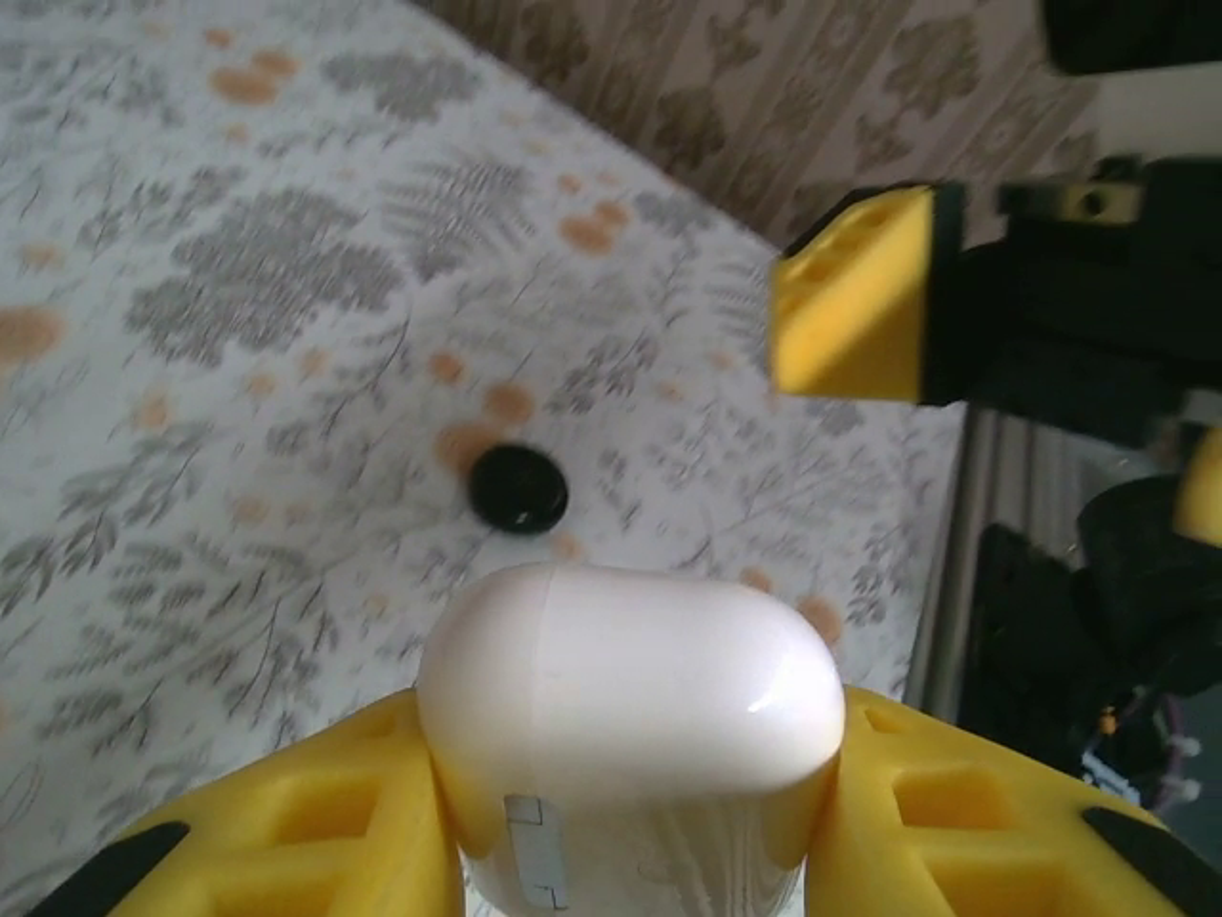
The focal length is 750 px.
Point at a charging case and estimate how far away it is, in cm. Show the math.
Position in the image: (634, 730)
Opposite edges: (426, 740), (841, 740)
Size in the image = 841 − 426 = 415 px
Actual size ≈ 3.9 cm
Distance from the camera = focal length × actual size / size in the image = 750 × 3.9 / 415 = 7.0 cm
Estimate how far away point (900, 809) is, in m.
0.07
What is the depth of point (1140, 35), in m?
0.15
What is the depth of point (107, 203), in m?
0.38
